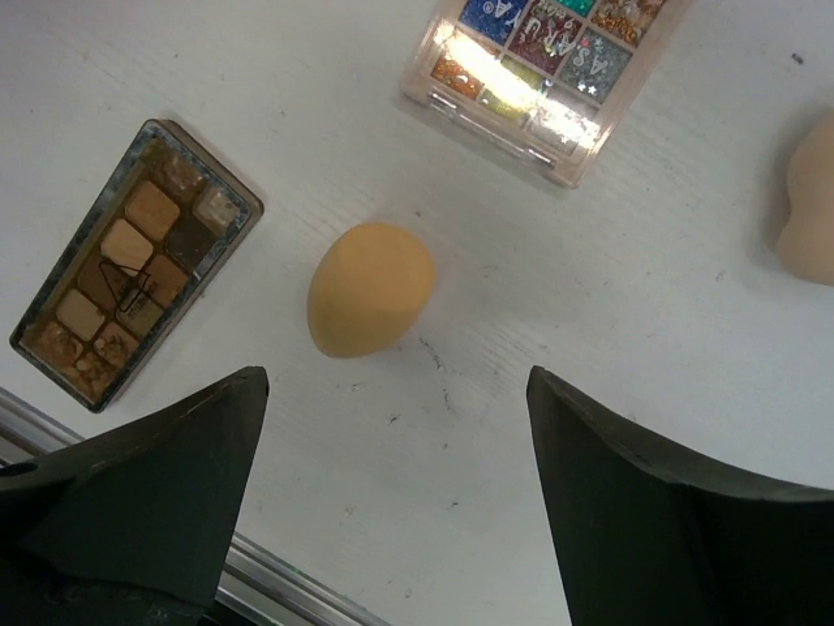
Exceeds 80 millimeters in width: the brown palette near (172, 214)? no
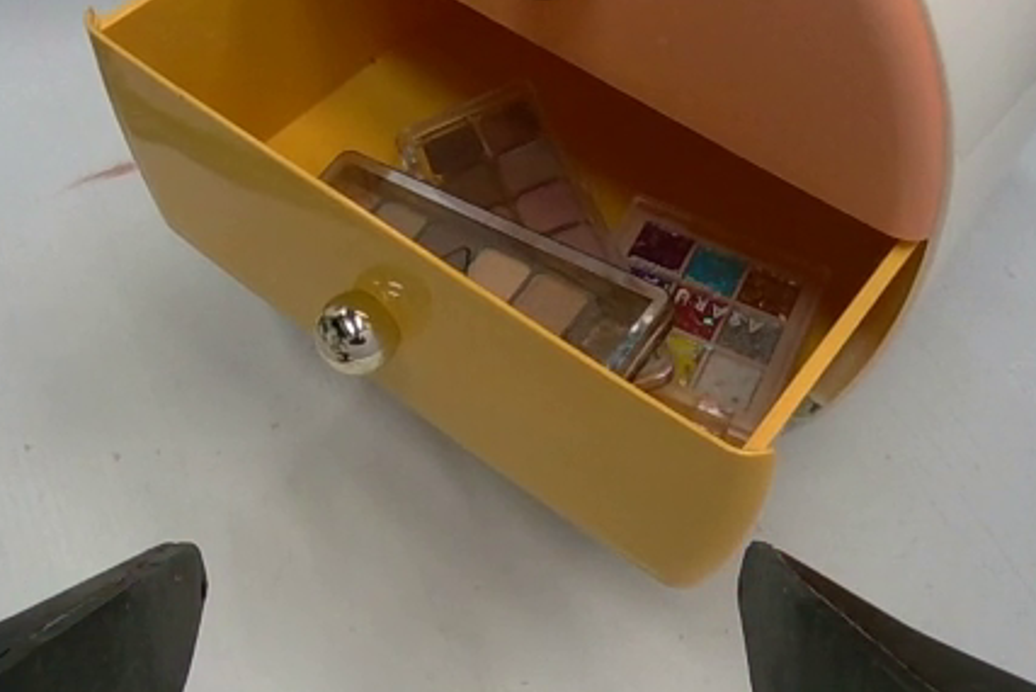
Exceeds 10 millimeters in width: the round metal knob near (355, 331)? yes
